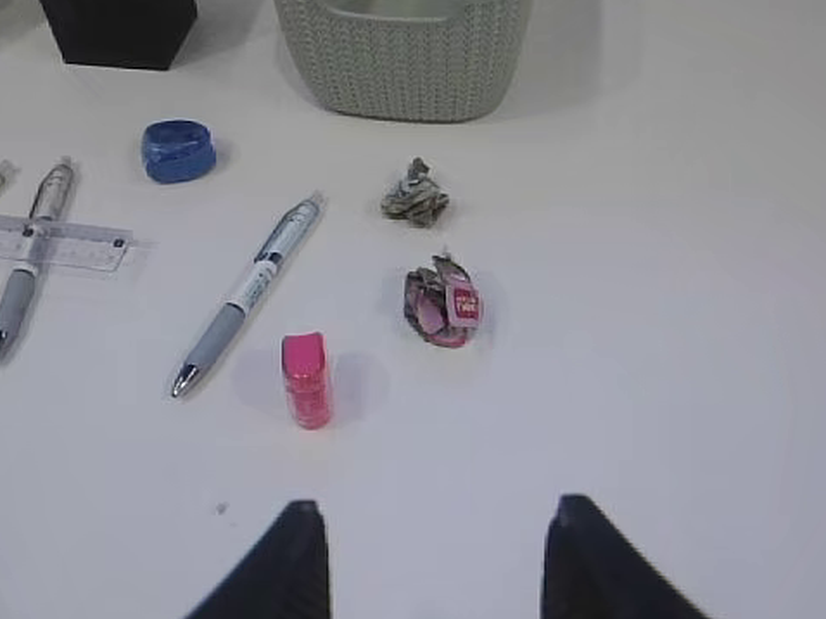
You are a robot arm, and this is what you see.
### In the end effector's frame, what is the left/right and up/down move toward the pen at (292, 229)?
left: 2.7 in / down: 2.4 in

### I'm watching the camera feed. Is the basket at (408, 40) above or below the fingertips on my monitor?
above

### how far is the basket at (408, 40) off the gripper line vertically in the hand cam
up: 1.2 in

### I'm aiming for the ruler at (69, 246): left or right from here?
left

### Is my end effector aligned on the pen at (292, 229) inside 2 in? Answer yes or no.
no

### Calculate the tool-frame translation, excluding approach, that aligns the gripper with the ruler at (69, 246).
left: 7.3 in / down: 2.7 in

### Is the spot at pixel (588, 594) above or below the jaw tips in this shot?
below

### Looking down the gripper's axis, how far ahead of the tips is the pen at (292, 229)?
~13.7 in

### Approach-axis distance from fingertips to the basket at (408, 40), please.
~15.8 in

